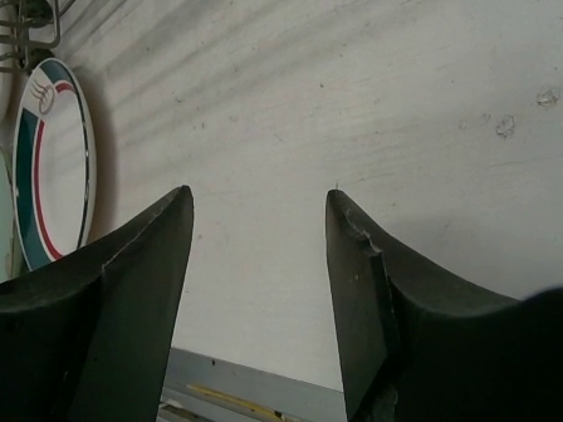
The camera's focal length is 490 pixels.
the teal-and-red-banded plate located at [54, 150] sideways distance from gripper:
21 centimeters to the left
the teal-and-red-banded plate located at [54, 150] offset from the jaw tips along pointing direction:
21 centimeters
